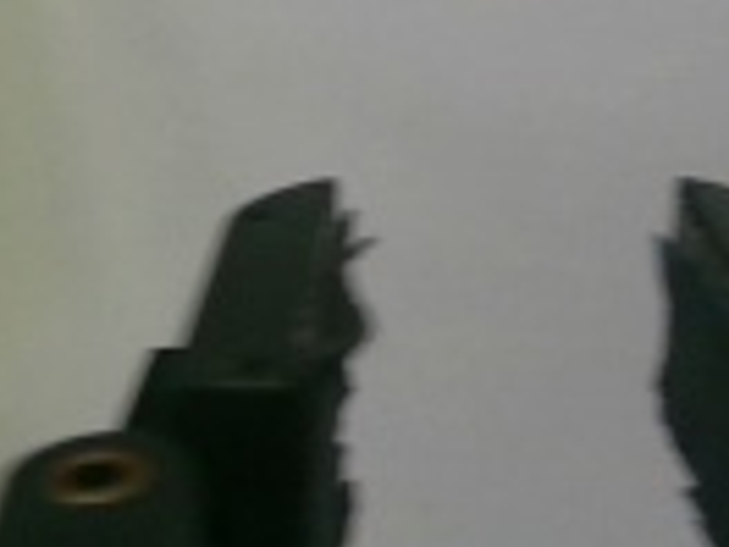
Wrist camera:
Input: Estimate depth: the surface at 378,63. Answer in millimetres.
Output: 225 millimetres
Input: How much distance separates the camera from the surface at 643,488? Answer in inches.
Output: 6.8 inches
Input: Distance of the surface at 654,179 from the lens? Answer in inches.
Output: 7.9 inches
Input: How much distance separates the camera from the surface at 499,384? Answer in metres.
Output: 0.184 metres
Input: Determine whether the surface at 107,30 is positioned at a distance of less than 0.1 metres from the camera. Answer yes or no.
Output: No
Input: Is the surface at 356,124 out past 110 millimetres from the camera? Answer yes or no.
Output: Yes
